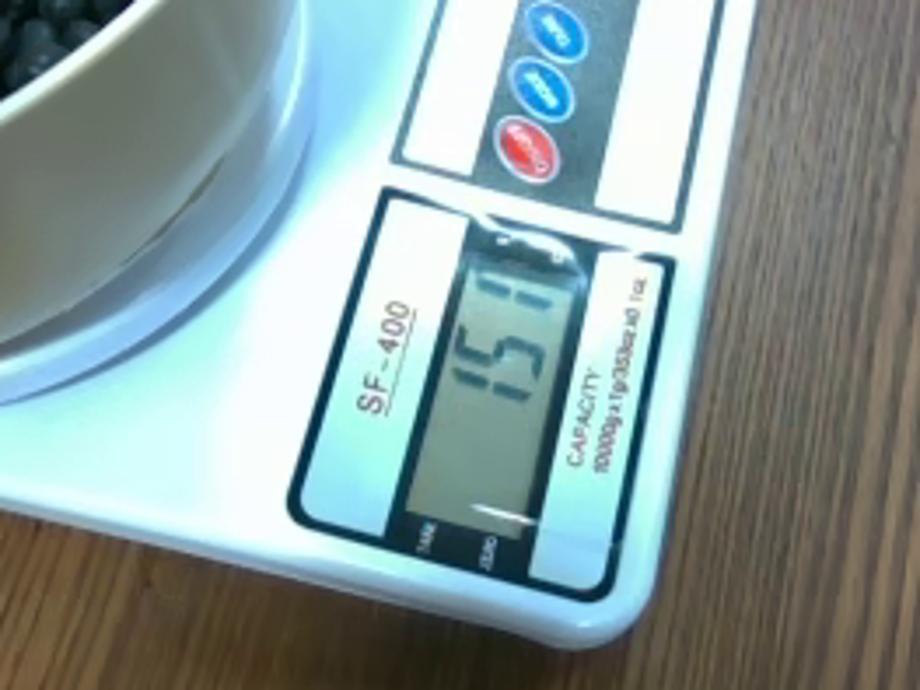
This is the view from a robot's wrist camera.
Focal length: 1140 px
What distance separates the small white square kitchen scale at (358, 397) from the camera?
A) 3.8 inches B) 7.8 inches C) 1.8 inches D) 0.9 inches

B) 7.8 inches

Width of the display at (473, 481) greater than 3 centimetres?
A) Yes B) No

B) No

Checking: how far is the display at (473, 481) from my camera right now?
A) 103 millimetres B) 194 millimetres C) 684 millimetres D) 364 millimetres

B) 194 millimetres

